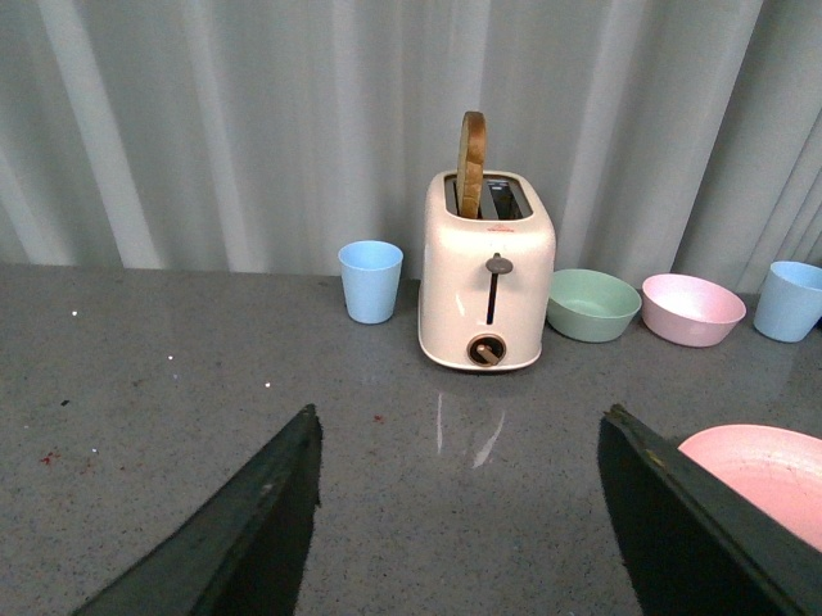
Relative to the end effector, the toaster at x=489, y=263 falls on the right.
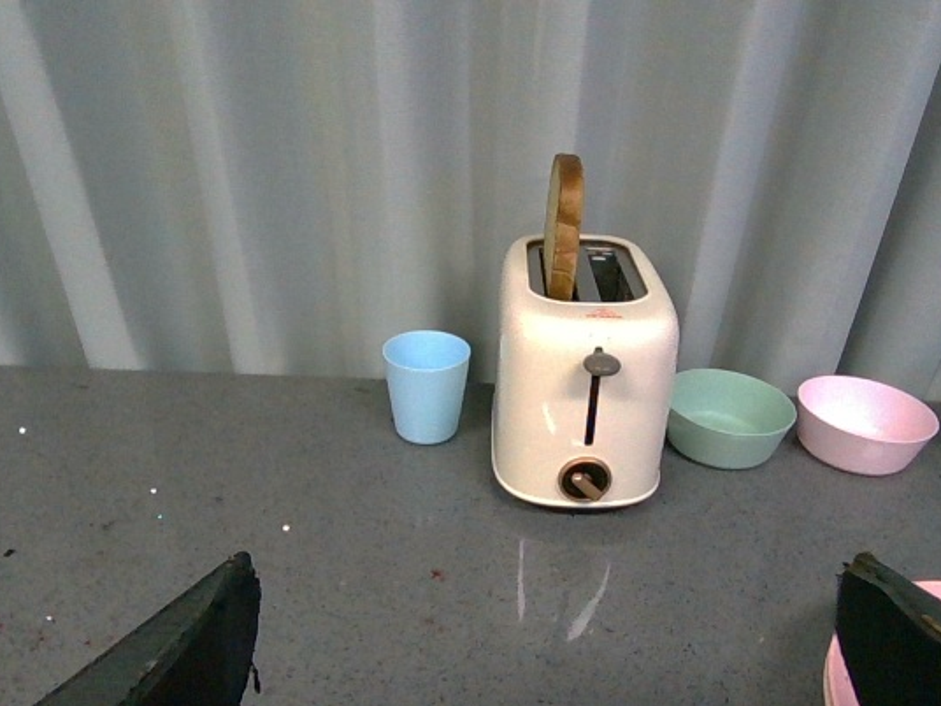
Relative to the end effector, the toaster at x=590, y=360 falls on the right.
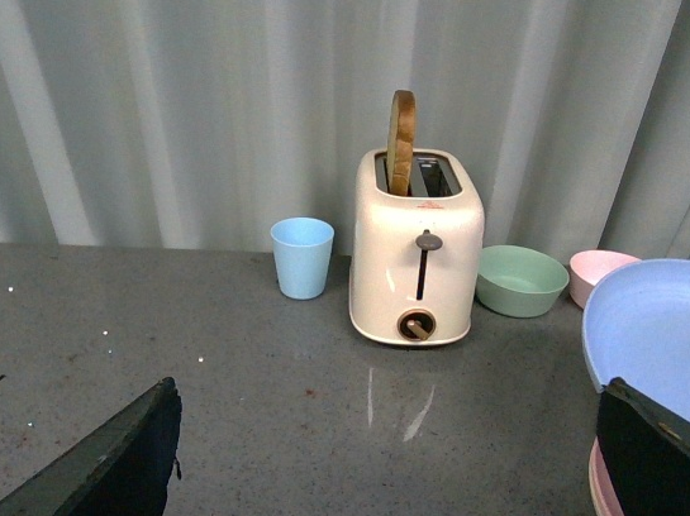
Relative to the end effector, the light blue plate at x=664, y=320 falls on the right.
